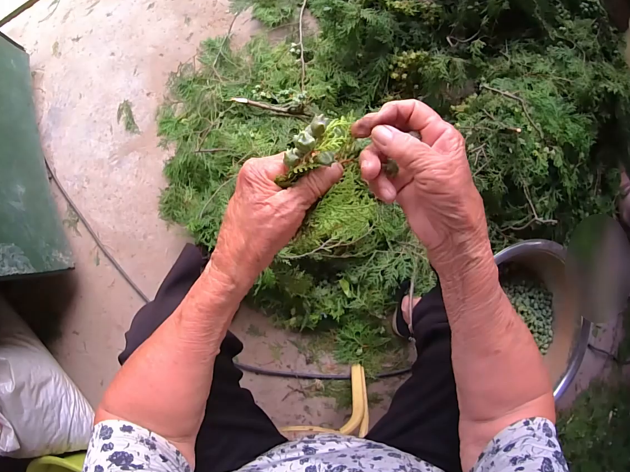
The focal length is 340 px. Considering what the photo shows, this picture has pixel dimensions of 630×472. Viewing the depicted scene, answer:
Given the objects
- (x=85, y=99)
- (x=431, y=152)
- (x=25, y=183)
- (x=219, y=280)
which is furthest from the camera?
(x=85, y=99)

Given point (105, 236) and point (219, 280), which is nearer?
point (219, 280)

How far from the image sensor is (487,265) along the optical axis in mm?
239

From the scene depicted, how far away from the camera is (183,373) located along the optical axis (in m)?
0.25

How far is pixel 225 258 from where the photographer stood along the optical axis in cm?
24.7

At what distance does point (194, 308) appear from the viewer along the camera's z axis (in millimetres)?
251

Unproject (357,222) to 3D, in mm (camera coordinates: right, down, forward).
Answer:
(80, -24, 645)

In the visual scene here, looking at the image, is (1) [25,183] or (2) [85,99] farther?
(2) [85,99]

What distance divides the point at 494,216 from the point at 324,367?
1.639ft

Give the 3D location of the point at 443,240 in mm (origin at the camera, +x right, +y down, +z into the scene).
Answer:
(98, 5, 247)

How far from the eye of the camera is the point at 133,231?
2.426 feet

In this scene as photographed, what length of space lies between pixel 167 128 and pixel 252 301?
457mm

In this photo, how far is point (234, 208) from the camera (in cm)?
25.0

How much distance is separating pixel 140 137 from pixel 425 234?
2.463 ft

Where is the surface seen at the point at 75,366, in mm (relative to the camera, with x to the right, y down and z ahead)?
(-632, 386, 720)

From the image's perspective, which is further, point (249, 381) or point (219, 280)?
point (249, 381)

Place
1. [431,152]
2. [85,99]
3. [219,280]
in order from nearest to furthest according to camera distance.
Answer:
[431,152] < [219,280] < [85,99]

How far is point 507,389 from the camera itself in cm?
24.4

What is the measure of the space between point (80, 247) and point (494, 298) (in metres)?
0.89

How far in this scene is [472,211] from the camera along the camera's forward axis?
8.96 inches

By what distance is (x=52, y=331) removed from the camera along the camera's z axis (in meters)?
0.73

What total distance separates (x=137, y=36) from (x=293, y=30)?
44.5 centimetres

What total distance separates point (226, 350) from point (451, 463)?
0.30m
